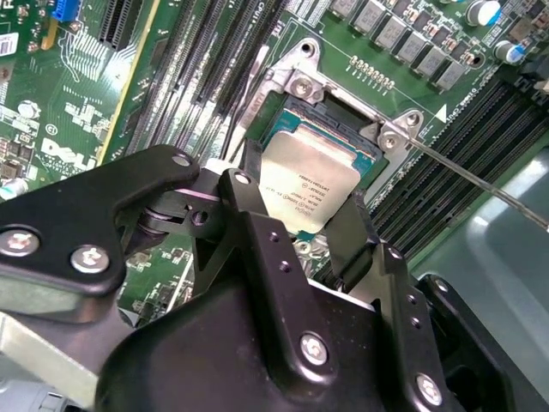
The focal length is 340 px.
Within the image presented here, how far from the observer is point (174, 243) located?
0.19m

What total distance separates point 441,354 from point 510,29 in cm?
12.4

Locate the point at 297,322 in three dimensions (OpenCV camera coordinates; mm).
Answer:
(4, 22, 64)

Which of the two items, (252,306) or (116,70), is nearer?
(252,306)

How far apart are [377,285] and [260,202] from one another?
0.143 feet

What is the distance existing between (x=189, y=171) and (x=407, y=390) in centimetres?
7.8

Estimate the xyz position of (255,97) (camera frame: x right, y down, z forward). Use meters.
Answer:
(-0.008, -0.045, 0.145)

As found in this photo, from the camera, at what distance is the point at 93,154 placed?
161mm

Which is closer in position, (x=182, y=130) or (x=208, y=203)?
(x=208, y=203)

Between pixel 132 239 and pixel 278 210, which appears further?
pixel 278 210

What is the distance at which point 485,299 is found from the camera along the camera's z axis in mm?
154

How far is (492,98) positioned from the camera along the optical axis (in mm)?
141

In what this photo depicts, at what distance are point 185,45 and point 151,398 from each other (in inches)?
4.95

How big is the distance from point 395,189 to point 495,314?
7.0cm

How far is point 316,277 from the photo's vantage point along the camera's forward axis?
20.1 cm

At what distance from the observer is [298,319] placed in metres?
0.07

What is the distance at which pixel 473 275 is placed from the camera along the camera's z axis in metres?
0.16

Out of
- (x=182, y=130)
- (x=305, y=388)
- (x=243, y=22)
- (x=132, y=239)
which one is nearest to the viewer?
(x=305, y=388)

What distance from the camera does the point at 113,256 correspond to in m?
0.06

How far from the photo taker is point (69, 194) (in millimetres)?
71

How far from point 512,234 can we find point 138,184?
0.17 metres

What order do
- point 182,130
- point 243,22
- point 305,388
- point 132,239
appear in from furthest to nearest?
point 182,130 > point 243,22 > point 132,239 > point 305,388

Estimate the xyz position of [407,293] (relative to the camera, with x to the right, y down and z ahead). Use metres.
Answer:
(0.038, 0.025, 0.095)
